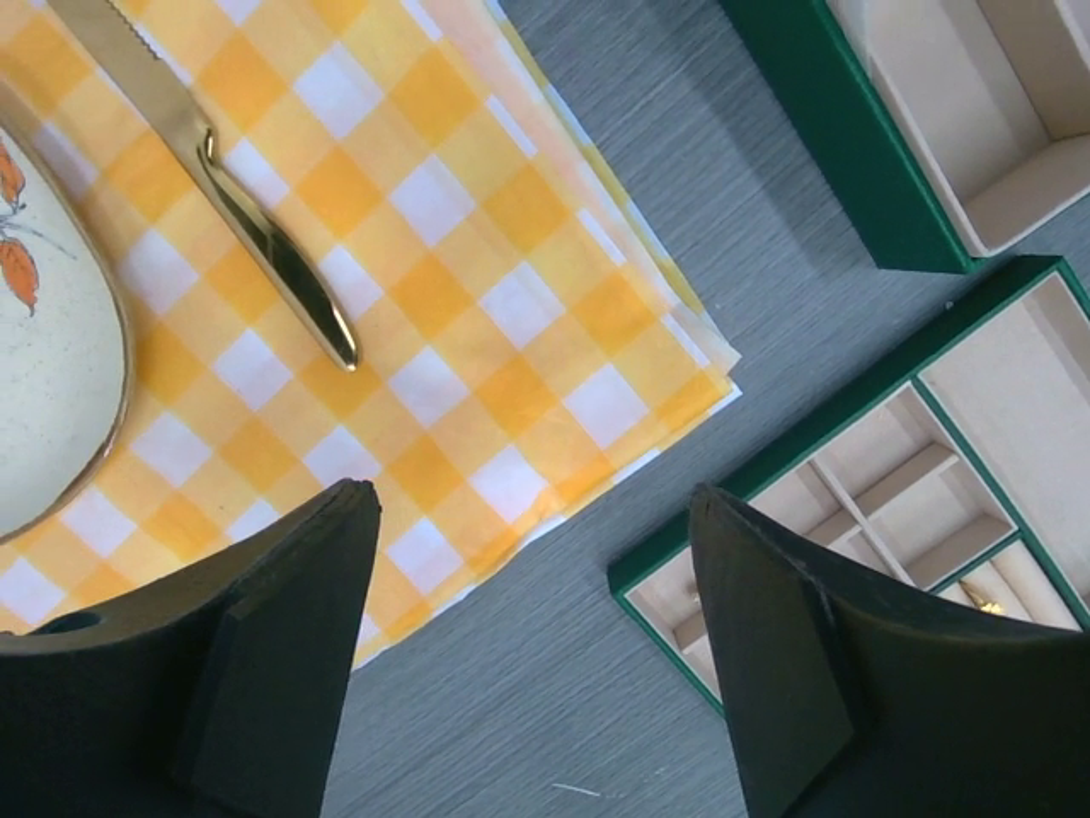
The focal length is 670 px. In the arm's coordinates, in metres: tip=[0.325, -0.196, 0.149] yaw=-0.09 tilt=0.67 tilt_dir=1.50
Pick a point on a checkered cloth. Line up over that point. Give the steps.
Checkered cloth: at (535, 358)
Spot straight below the gripper: (537, 397)
Offset right in the picture ≈ -0.001 m
Offset up in the picture ≈ 0.015 m
Picture right, in the arm's axes = (cos(yaw), sin(yaw)) = (cos(-0.09), sin(-0.09)) = (0.996, -0.090)
Picture up, in the arm's axes = (-sin(yaw), cos(yaw)) = (0.090, 0.996)
Move = offset right × picture right + offset up × picture up = -0.001 × (0.996, -0.090) + 0.015 × (0.090, 0.996) = (0.000, 0.015) m
Goal = tip + move = (0.325, -0.196) + (0.000, 0.015) = (0.325, -0.181) m
Length of the move = √(0.000² + 0.015²) = 0.015 m
Lined up to begin with (within 0.02 m)? 0.015 < 0.02, so yes
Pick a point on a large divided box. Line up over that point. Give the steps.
Large divided box: at (940, 472)
Spot straight below the gripper: (537, 397)
Offset right in the picture ≈ 0.173 m
Offset up in the picture ≈ -0.034 m
Picture right, in the arm's axes = (cos(yaw), sin(yaw)) = (cos(-0.09), sin(-0.09)) = (0.996, -0.090)
Picture up, in the arm's axes = (-sin(yaw), cos(yaw)) = (0.090, 0.996)
Move = offset right × picture right + offset up × picture up = 0.173 × (0.996, -0.090) + (-0.034) × (0.090, 0.996) = (0.169, -0.049) m
Goal = tip + move = (0.325, -0.196) + (0.169, -0.049) = (0.494, -0.245) m
Length of the move = √(0.169² + (-0.049)²) = 0.176 m
Lined up to begin with (within 0.02 m)? 0.176 ≥ 0.02, so no
